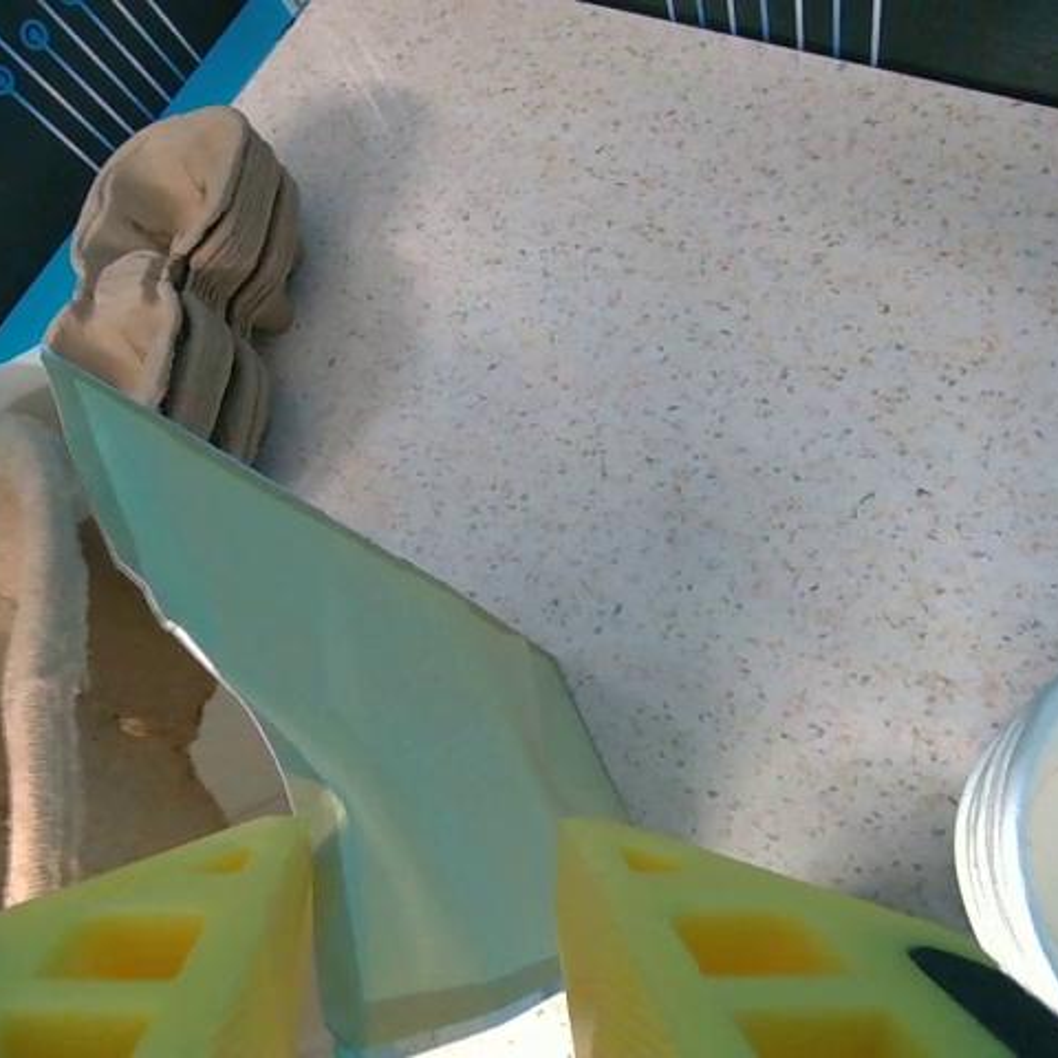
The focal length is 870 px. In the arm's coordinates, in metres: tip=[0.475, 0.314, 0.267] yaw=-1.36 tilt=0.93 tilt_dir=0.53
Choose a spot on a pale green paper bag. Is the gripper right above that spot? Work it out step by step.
Pale green paper bag: at (424, 728)
Spot straight below the gripper: (715, 888)
Gap right in the image ≈ -0.019 m
Gap up in the image ≈ 0.022 m
Image right, in the arm's axes = (cos(yaw), sin(yaw)) = (cos(-1.36), sin(-1.36)) = (0.209, -0.978)
Image up, in the arm's axes = (-sin(yaw), cos(yaw)) = (0.978, 0.209)
Move = gap right × image right + gap up × image up = -0.019 × (0.209, -0.978) + 0.022 × (0.978, 0.209) = (0.018, 0.023) m
Goal = tip + move = (0.475, 0.314) + (0.018, 0.023) = (0.493, 0.337) m
Length of the move = √(0.018² + 0.023²) = 0.029 m
Lined up (within 0.02 m)? 0.029 ≥ 0.02, so no
